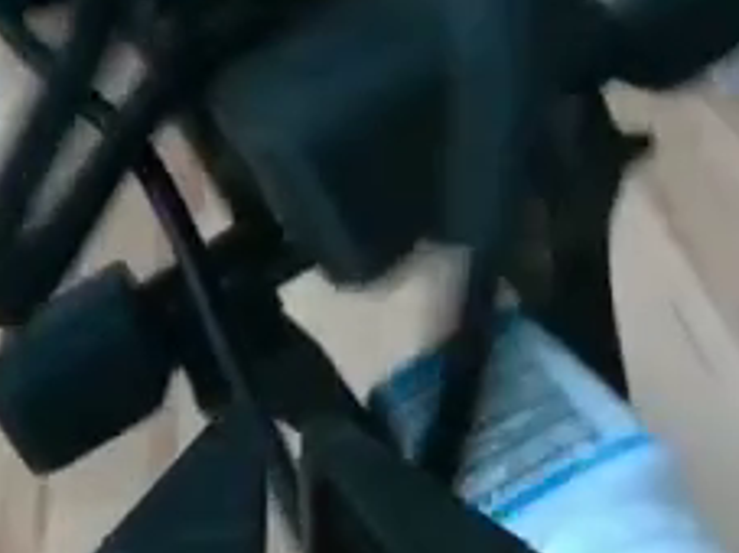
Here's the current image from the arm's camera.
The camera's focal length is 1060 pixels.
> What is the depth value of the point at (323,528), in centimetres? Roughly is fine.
It's about 9 centimetres away.
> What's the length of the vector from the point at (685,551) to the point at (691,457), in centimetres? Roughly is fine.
Best guess: 12 centimetres.
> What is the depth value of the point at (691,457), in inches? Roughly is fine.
It's roughly 13 inches from the lens.
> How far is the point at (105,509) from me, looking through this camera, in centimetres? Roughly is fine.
Approximately 33 centimetres.
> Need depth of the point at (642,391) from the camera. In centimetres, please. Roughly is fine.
34 centimetres, roughly.
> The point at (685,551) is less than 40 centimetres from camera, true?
yes
